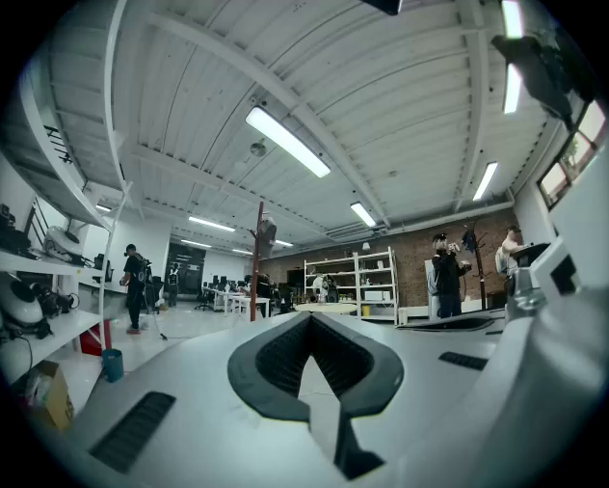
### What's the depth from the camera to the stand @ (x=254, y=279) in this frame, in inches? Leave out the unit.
29.8

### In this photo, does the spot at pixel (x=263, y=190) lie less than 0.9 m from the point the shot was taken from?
nope

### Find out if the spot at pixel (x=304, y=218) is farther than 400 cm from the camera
nope

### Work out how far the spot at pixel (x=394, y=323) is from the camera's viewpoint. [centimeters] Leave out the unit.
235.2

